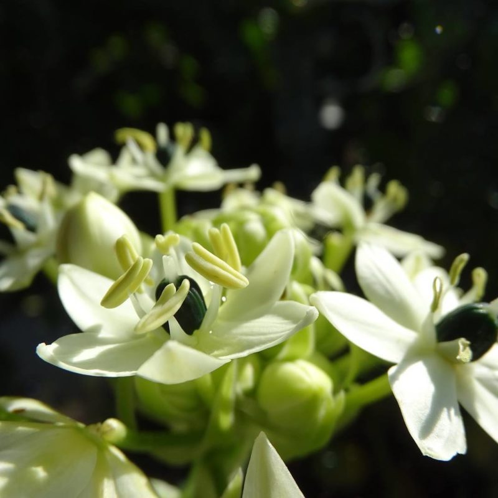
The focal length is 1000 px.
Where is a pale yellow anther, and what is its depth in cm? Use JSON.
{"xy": [215, 268], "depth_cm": 10.6}
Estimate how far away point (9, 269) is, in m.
0.139
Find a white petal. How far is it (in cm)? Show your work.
Location: (99, 353)
Edge pixels: (37, 353), (160, 345)
Size in the image = √((160 − 37)² + (353 − 345)²) = 123 px
Physical size ≈ 1.3 cm
Depth = focal length × physical size / size in the image = 1000 × 1.3 / 123 = 10.6 cm
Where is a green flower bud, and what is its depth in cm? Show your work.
Location: (297, 406)
Edge pixels: (286, 362), (309, 452)
Size in the image = √((309 − 286)² + (452 − 362)²) = 93 px
Physical size ≈ 1.1 cm
Depth = focal length × physical size / size in the image = 1000 × 1.1 / 93 = 11.8 cm
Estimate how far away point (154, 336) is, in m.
0.110
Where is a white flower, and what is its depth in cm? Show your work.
Location: (144, 315)
Edge pixels: (39, 345), (313, 308)
Size in the image = √((313 − 39)² + (345 − 308)²) = 276 px
Physical size ≈ 3.0 cm
Depth = focal length × physical size / size in the image = 1000 × 3.0 / 276 = 10.9 cm
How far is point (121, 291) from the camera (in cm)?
10.6
